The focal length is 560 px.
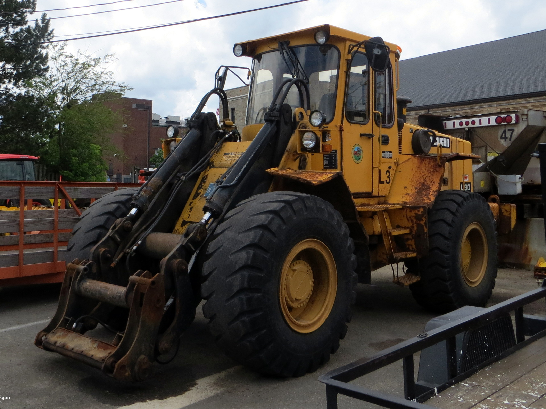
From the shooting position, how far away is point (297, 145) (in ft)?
17.9

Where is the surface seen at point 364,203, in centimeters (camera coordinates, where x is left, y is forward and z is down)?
(-102, 620, -1)

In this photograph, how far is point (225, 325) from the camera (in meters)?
3.99

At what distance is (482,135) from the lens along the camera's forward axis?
9.85 m

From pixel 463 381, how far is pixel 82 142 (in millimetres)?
27769

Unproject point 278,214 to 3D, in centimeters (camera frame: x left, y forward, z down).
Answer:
(-4, 428, 8)

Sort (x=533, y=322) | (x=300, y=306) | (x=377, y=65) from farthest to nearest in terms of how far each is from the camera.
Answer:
(x=377, y=65) → (x=300, y=306) → (x=533, y=322)

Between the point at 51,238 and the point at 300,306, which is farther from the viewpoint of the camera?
the point at 51,238

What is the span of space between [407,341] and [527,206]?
7702mm

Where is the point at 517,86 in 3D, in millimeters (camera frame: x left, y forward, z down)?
(-12727, 29132, -6133)

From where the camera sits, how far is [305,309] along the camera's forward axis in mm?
4742

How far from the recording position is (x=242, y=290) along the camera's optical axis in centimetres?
398

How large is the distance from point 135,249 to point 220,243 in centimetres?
114

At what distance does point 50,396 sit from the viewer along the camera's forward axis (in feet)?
13.2

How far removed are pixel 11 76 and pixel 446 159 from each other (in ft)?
68.1

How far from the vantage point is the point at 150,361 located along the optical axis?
3912mm

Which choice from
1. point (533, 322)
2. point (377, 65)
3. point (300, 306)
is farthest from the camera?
point (377, 65)

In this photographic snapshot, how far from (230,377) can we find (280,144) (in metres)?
2.20

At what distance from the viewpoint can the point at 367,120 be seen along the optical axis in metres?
6.11

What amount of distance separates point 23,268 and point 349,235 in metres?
4.23

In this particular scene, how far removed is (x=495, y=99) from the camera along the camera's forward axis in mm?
28991

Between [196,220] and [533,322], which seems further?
[196,220]

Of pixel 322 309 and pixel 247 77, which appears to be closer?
pixel 322 309
